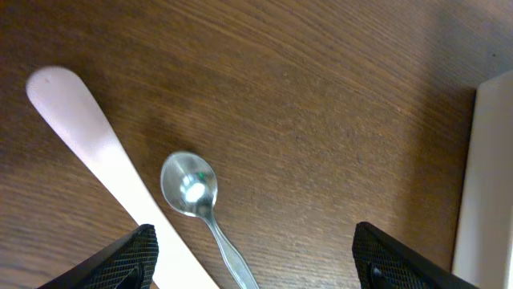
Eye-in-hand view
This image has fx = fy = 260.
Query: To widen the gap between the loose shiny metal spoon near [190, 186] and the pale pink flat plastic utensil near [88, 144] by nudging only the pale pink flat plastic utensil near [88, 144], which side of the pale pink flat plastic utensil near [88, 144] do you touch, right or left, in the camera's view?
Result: right
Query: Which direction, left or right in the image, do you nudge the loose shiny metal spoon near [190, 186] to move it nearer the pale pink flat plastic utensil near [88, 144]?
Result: left
